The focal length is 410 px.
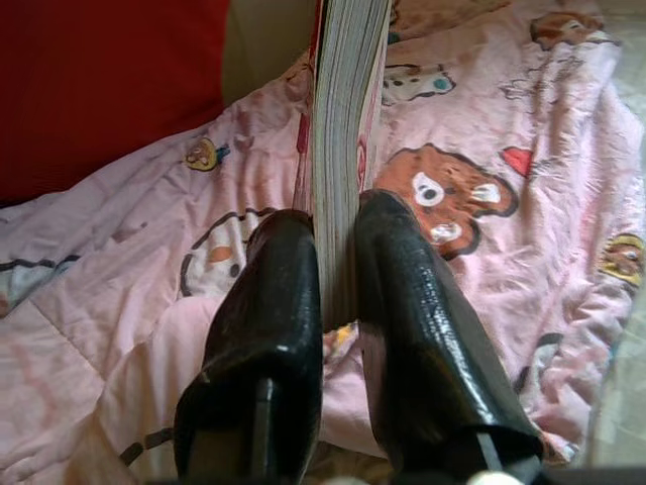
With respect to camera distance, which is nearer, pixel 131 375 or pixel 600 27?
pixel 131 375

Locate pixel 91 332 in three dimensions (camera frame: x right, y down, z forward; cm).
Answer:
(-28.0, 11.5, 49.3)

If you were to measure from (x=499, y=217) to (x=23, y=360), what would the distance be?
0.609 metres

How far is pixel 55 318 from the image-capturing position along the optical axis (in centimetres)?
49.7

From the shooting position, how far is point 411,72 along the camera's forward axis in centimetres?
84.9

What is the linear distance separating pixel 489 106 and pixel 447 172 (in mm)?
212

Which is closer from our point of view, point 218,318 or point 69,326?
point 218,318

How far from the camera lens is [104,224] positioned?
1.926ft

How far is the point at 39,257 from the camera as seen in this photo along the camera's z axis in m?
0.536

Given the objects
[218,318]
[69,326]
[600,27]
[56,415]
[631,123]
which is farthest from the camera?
[600,27]

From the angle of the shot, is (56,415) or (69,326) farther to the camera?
(69,326)

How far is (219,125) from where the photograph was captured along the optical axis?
2.546 ft

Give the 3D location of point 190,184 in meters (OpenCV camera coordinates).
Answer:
(-0.214, -0.090, 0.668)

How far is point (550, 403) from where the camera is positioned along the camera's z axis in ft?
1.169

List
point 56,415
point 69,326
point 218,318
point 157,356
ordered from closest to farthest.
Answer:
point 218,318 < point 157,356 < point 56,415 < point 69,326

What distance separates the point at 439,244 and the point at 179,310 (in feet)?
1.067

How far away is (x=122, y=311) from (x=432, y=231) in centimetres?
41.0

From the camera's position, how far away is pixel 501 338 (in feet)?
1.323

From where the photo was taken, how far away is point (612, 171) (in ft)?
1.823

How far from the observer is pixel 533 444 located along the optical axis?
0.062 m

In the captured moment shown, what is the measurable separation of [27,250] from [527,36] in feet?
3.212

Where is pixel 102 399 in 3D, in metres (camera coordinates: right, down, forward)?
(-0.187, 0.138, 0.347)

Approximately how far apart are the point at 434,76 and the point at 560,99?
24.8 cm
